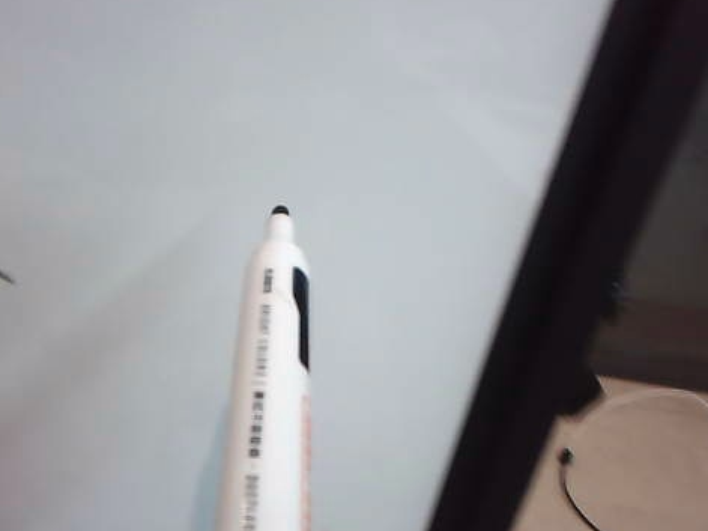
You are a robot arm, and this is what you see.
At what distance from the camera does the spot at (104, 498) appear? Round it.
About 34 cm
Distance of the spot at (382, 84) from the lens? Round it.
About 26 cm
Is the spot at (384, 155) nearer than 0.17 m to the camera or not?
No
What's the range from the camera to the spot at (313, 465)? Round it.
About 33 cm
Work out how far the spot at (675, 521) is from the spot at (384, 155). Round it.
About 178 cm
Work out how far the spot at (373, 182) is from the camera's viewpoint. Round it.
About 28 cm
